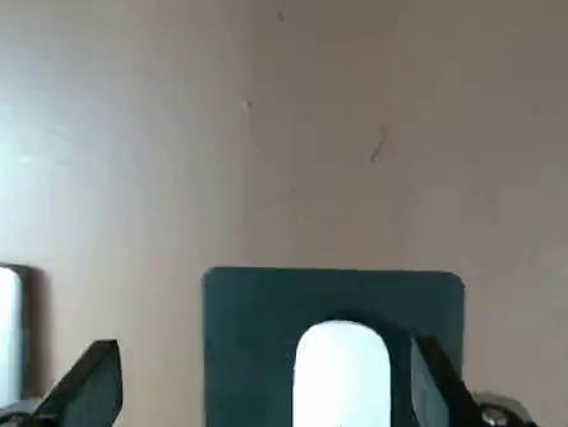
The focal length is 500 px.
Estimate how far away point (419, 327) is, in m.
0.31
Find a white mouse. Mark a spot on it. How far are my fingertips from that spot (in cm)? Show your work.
Where the fingertips would meet: at (270, 340), depth ≈ 15.6 cm
White mouse: at (342, 357), depth ≈ 28.4 cm
Ahead = object depth - fingertip depth = 28.4 - 15.6 = 12.8 cm
Right of the fingertips ≈ 3.4 cm
Down from the fingertips ≈ 5.5 cm
Total distance = √(ahead² + right² + down²) = √(12.8² + 3.4² + 5.5²) = 14.3 cm
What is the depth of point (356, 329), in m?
0.29
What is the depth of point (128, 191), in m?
0.33
